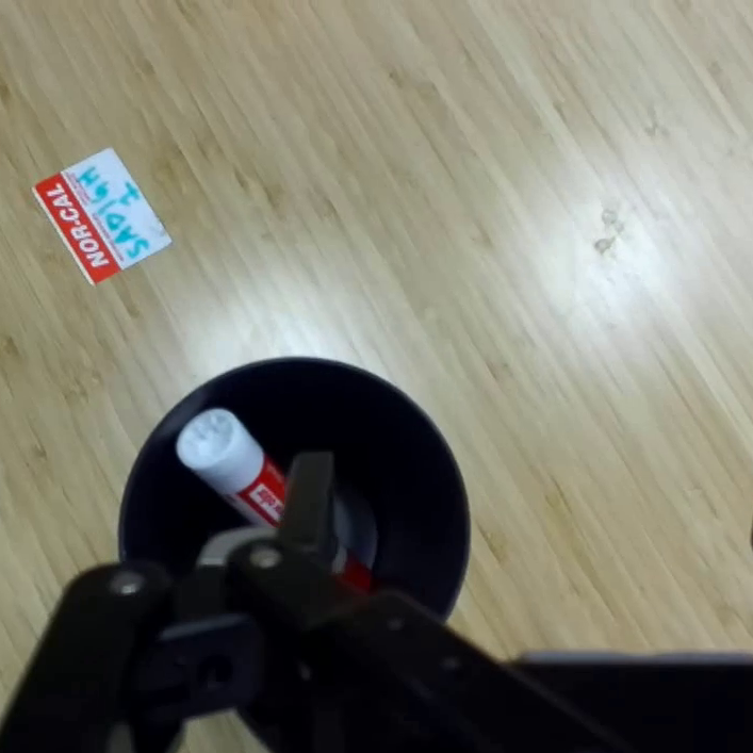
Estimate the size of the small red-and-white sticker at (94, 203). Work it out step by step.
Actual size: about 5.0 cm
Edges: (71, 166), (132, 265)
Apparent size = sqrt((132 - 71)^2 + (265 - 166)^2) = 116 px
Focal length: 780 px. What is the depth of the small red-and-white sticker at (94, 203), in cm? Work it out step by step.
Depth = focal length * actual size / apparent size = 780 * 5.0 / 116 = 33.6 cm
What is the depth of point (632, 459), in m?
0.330
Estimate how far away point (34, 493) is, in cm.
30.1
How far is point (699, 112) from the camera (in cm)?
37.0
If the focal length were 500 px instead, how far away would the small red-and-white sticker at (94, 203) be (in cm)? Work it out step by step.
Depth = focal length * actual size / apparent size = 500 * 5.0 / 116 = 21.6 cm
